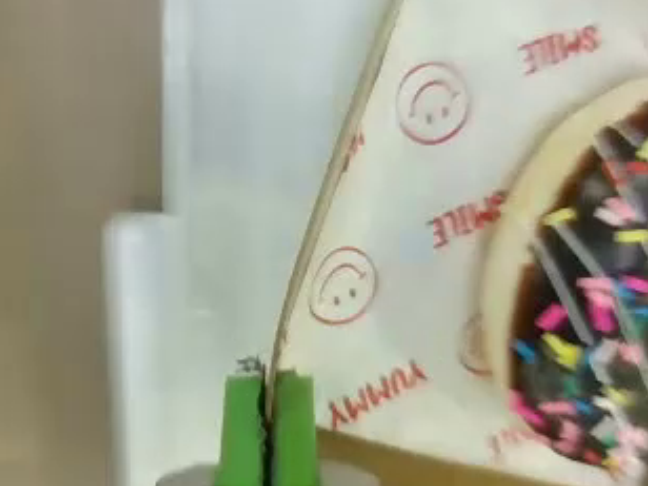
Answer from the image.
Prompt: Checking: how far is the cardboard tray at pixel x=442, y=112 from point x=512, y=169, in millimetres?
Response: 23 millimetres

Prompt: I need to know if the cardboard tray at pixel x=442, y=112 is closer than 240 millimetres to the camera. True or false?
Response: true

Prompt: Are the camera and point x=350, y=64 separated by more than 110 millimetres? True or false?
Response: true

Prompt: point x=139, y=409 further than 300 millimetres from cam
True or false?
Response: false

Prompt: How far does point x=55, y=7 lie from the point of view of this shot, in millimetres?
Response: 196 millimetres

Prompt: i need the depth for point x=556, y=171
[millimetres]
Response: 184 millimetres

